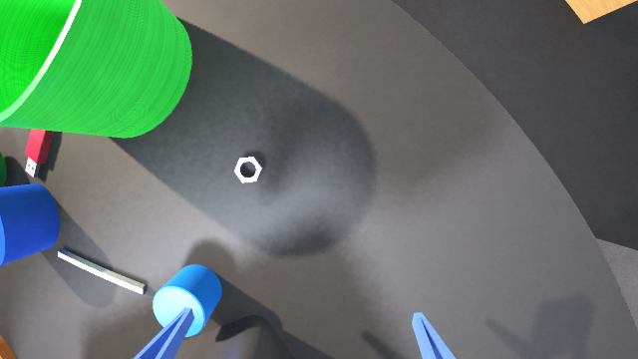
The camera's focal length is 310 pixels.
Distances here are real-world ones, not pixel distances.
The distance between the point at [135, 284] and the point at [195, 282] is 54 millimeters.
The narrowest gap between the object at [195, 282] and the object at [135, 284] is 22 millimeters.
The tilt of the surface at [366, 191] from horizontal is 0 degrees.
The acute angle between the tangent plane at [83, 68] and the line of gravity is 0 degrees.
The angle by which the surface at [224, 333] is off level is 90 degrees.
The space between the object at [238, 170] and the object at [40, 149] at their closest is 141 millimeters.
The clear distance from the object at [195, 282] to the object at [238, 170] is 55 millimeters.
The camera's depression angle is 86 degrees.
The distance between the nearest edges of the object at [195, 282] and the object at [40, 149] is 128 millimeters.
